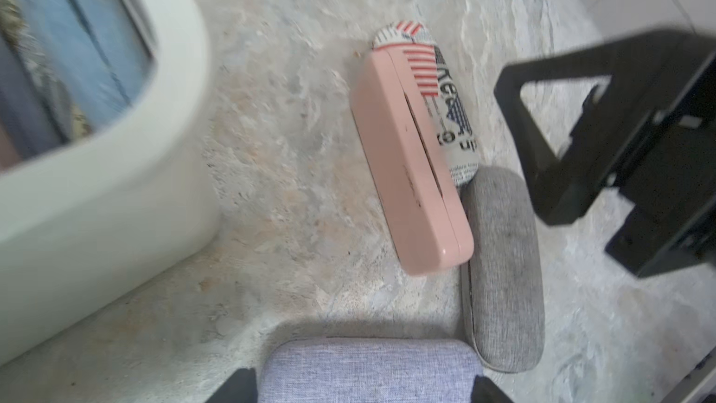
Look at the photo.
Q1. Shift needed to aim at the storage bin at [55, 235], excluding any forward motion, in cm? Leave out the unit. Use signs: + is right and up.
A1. (-7.3, +4.9)

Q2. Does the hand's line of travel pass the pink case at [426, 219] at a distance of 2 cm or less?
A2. nope

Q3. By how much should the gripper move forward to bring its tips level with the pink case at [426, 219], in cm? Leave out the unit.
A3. 12.1

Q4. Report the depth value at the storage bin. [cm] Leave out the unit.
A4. 7.3

